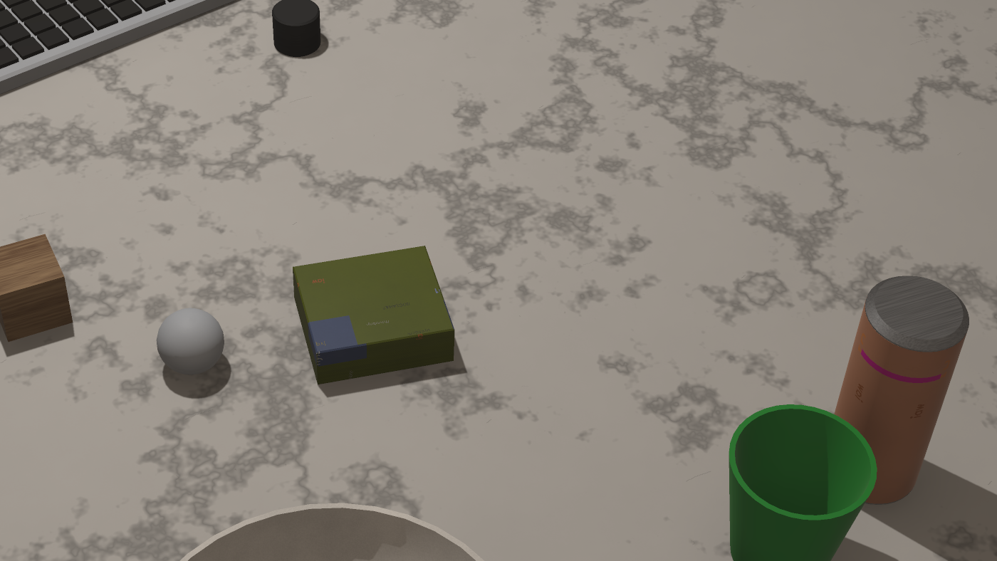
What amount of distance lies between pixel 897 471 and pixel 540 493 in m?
0.194

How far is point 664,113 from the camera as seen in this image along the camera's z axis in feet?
3.959

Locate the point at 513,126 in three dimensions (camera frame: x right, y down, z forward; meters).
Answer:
(0.010, -0.104, 1.190)

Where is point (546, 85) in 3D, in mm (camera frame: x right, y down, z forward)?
(33, -136, 1223)

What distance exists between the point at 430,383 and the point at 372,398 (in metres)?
0.035

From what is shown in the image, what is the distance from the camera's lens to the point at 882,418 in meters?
0.922

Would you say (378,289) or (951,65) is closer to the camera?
(378,289)

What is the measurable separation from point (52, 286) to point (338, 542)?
0.255 metres

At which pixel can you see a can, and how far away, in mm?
[901,376], 897 mm

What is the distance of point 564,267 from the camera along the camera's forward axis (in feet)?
3.599

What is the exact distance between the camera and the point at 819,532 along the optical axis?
2.888 feet

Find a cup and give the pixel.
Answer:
(795,480)

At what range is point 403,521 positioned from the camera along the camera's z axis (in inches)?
34.67

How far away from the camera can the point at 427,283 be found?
1042 millimetres

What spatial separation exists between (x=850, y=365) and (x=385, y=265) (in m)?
0.287

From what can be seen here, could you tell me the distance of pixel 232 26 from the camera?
4.113 feet

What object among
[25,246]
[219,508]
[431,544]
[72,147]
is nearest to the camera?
[431,544]

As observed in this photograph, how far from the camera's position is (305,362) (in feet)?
3.385

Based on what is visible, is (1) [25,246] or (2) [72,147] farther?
(2) [72,147]
